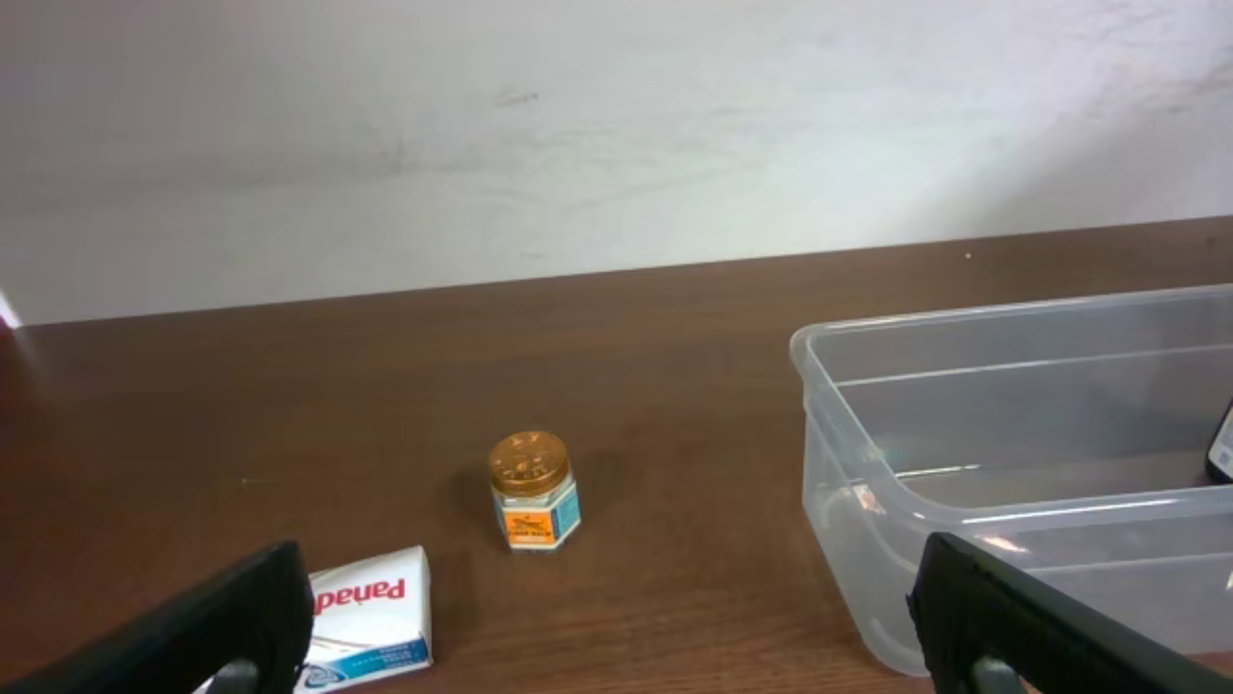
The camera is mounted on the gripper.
<question>I'm curious how wide the jar is.</question>
<answer>The true width of the jar is 1.5 in.</answer>
<question>In the real world, how long is the jar?</question>
<answer>The true length of the jar, not its pixel size, is 2.3 in.</answer>
<question>i need the depth for the jar</question>
<answer>The jar has a depth from the camera of 11.8 in.</answer>
<question>How far off is the container at x=1012, y=423 from whoever took this picture?</question>
<answer>The container at x=1012, y=423 is at a depth of 12.8 in.</answer>
